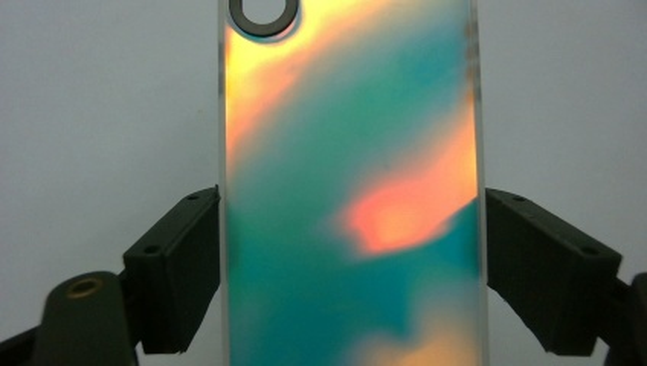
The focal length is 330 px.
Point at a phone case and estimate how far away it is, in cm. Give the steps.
Pixel: (351, 189)
Edge pixels: (223, 184), (481, 181)
Apparent span = √((481 − 223)² + (184 − 181)²) = 258 px
Physical span ≈ 6.4 cm
Depth = focal length × physical span ÷ apparent span = 330 × 6.4 ÷ 258 = 8.2 cm
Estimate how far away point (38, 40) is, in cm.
20.7
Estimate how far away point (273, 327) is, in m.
0.080
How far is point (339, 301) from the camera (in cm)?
8.1
